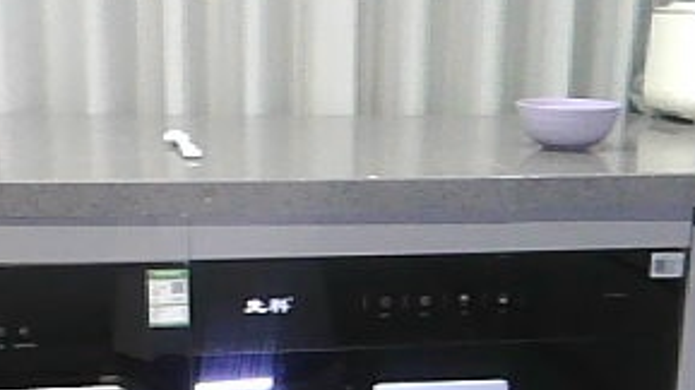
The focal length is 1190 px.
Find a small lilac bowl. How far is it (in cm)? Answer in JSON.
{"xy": [563, 123], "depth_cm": 146.8}
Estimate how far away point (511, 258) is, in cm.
134.7
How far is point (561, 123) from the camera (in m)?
1.469
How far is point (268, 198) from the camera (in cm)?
127.1
